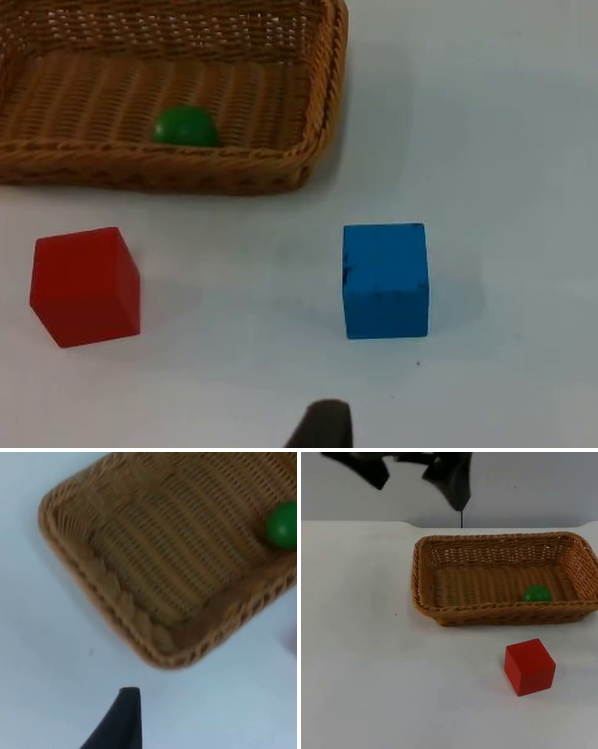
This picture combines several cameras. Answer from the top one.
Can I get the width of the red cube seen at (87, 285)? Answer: ~6.8 centimeters
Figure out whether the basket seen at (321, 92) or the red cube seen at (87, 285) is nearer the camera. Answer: The red cube
